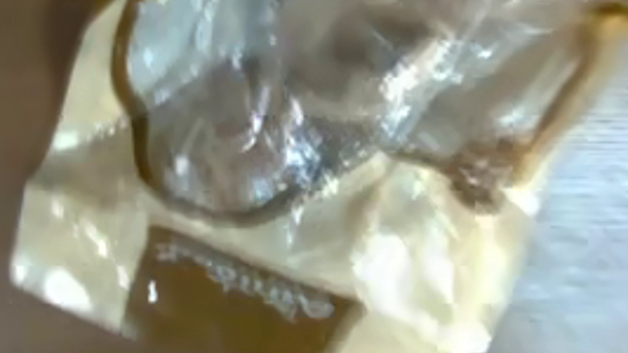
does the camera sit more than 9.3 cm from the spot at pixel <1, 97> Yes
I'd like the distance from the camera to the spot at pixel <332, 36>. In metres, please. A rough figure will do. The depth is 0.19 m.
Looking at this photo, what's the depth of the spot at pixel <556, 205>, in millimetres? Looks like 257 mm.
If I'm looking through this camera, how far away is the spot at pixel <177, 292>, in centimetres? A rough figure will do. The spot at pixel <177, 292> sits about 24 cm away.
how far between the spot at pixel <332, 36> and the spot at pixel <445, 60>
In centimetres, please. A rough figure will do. About 3 cm, straight-line.
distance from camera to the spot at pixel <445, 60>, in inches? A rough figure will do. It's roughly 8 in from the lens.
